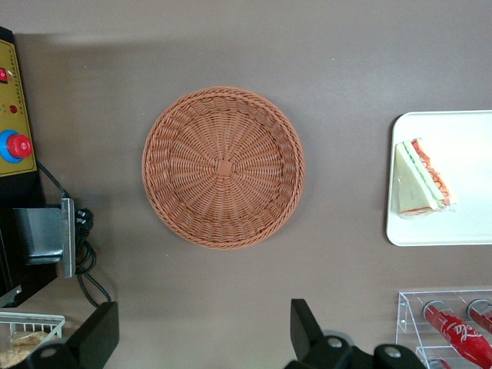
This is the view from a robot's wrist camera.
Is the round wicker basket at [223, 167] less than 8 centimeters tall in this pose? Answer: yes
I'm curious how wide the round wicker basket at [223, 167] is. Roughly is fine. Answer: about 29 centimeters
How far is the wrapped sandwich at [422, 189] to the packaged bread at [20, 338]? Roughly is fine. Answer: about 85 centimeters
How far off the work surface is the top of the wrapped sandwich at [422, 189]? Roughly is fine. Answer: about 10 centimeters
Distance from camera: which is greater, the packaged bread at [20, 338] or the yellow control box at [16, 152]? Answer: the packaged bread
